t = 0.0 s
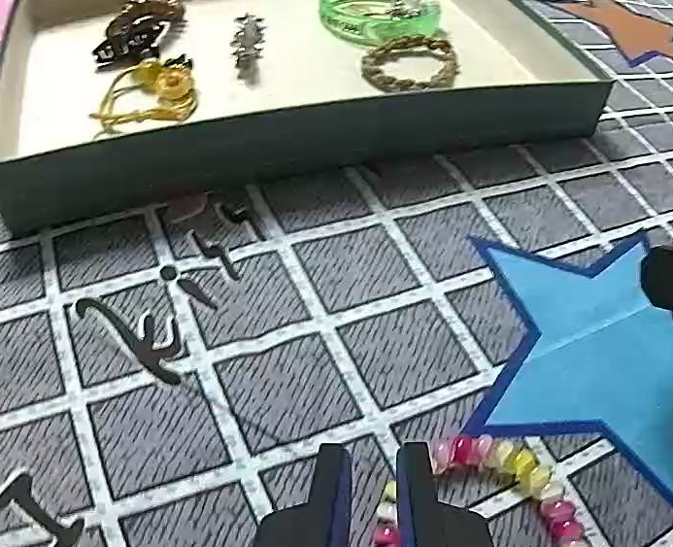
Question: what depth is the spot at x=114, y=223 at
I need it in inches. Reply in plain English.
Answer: The camera is 8.8 inches from the spot at x=114, y=223.

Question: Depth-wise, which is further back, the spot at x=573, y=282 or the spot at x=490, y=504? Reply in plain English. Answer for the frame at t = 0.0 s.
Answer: The spot at x=573, y=282 is farther.

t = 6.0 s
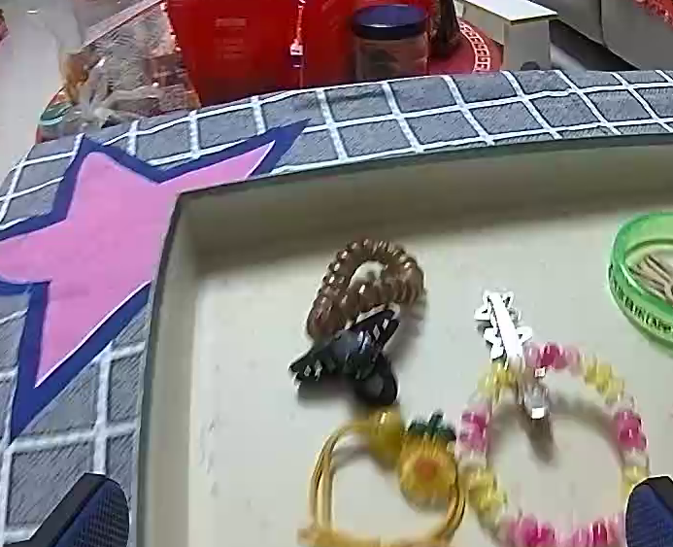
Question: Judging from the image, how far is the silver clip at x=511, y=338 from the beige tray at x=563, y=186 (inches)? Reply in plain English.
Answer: The distance is about 4.0 inches.

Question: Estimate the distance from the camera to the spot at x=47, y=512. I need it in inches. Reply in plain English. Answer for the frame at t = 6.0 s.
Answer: It's 7.4 inches away.

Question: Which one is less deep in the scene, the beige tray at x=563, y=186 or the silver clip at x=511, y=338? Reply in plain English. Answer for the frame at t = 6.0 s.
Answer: The silver clip is closer to the camera.

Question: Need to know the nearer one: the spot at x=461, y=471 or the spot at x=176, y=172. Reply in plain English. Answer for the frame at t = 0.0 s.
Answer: It's the spot at x=461, y=471.

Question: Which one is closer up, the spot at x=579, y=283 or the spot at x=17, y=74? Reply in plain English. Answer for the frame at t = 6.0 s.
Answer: The spot at x=579, y=283 is in front.

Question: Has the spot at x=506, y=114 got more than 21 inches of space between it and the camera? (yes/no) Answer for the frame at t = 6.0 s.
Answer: No

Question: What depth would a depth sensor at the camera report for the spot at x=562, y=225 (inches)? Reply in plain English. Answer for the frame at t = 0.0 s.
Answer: The depth is 9.6 inches.

